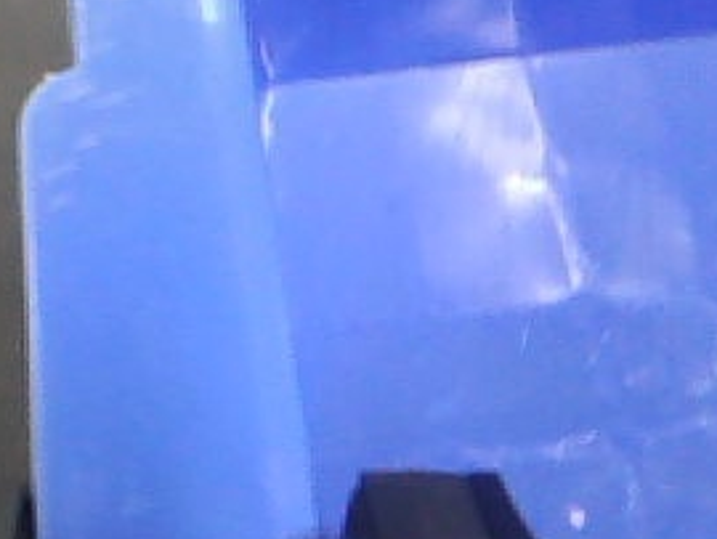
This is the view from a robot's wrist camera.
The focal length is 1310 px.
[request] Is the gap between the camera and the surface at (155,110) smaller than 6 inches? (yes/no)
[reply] yes
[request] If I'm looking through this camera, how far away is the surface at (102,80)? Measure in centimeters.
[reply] 11.4 centimeters
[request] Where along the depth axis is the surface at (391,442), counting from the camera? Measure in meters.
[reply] 0.288 meters
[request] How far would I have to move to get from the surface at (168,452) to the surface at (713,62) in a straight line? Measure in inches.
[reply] 10.0 inches
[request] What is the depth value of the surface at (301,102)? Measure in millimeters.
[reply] 332 millimeters
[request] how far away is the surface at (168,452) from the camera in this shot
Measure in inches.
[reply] 4.2 inches
